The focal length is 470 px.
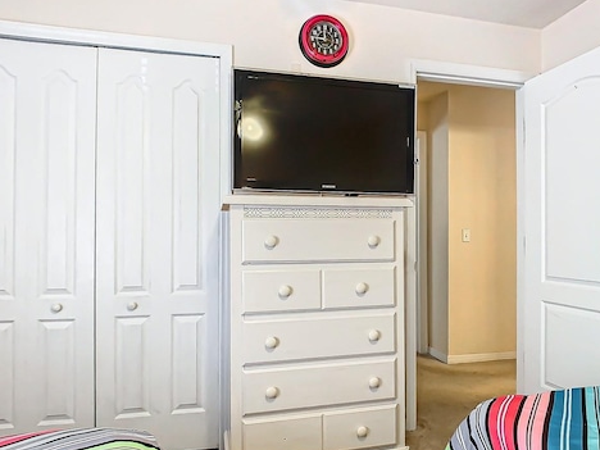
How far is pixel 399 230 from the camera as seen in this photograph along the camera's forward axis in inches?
84.4

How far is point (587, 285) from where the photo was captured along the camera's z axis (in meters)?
2.38

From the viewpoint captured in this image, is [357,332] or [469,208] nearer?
[357,332]

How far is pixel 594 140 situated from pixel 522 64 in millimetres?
873

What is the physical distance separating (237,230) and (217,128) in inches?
31.9

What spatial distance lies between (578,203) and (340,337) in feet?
4.87

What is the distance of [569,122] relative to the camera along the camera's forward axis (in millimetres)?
2538

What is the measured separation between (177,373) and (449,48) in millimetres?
2450

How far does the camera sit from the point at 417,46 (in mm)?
2824

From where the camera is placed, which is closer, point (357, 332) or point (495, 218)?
point (357, 332)

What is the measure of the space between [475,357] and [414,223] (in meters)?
2.18

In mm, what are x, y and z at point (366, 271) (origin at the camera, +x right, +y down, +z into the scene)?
(294, 207, 2087)

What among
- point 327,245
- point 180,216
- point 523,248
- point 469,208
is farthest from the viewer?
point 469,208

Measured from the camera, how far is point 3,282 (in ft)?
7.48

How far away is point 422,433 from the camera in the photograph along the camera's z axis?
8.67 ft

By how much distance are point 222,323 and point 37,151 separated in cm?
123

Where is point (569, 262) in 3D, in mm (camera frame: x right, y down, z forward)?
(1452, 201, 2508)

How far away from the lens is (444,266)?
442cm

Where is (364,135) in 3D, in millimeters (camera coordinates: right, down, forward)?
(340, -467, 2481)

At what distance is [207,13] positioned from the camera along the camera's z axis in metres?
2.53

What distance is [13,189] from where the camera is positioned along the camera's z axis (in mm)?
2300

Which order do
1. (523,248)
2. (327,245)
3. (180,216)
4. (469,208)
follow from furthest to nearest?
1. (469,208)
2. (523,248)
3. (180,216)
4. (327,245)

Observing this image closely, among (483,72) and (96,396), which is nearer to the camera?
(96,396)
